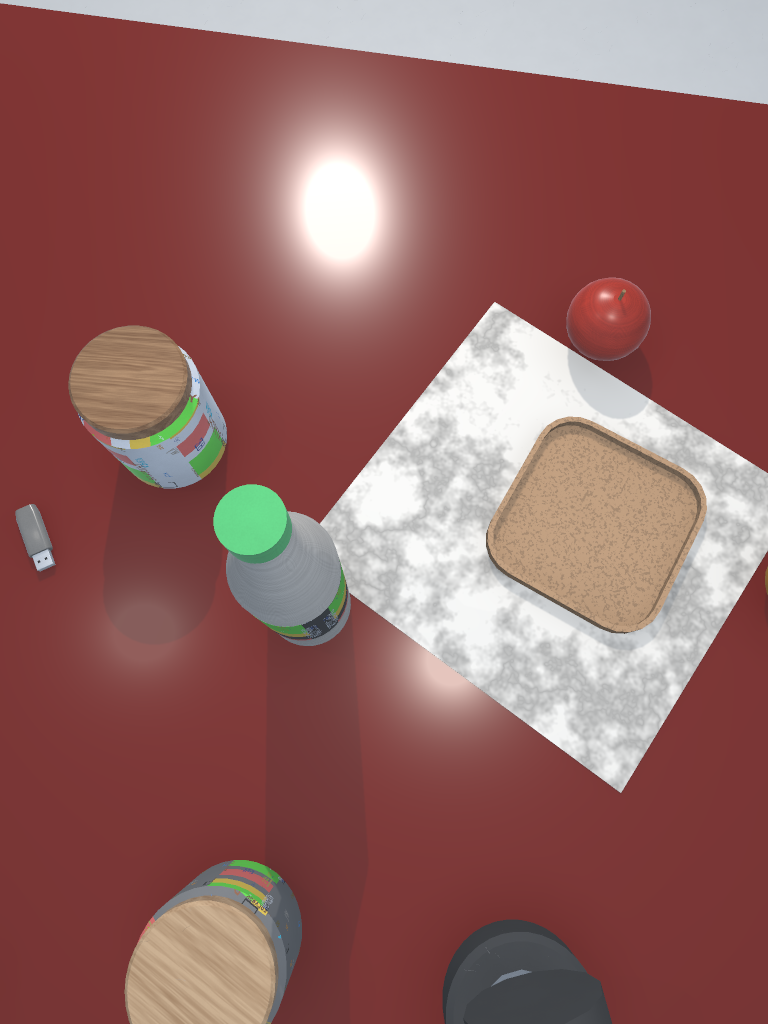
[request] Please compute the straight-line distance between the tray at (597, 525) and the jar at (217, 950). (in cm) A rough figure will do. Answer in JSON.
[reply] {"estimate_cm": 36}
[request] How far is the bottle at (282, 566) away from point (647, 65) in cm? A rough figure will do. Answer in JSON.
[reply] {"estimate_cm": 184}
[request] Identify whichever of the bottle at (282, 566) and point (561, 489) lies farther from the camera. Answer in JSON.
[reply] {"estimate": "point (561, 489)"}
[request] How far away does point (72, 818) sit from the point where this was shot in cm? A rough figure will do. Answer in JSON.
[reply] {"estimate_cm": 48}
